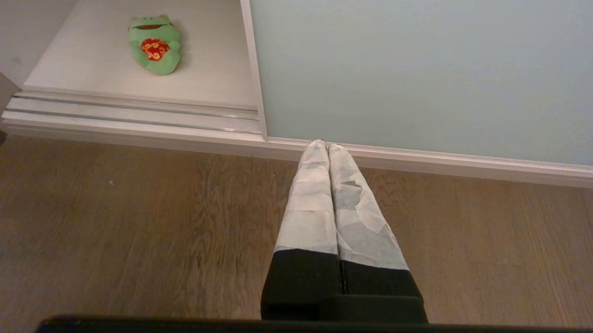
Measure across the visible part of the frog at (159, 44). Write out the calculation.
Physical span ≈ 11.9 cm
Edge pixels: (131, 47), (180, 42)
Span in pixels = √((180 − 131)² + (47 − 42)²) = 49 px
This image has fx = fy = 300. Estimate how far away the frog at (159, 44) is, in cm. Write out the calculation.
Depth = focal length × physical span / span in pixels = 300 × 11.9 / 49 = 72.9 cm
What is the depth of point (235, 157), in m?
0.774
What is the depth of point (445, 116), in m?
0.584
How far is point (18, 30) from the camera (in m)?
0.740
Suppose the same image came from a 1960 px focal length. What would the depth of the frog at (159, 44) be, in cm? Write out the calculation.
Depth = focal length × physical span / span in pixels = 1960 × 11.9 / 49 = 476.0 cm
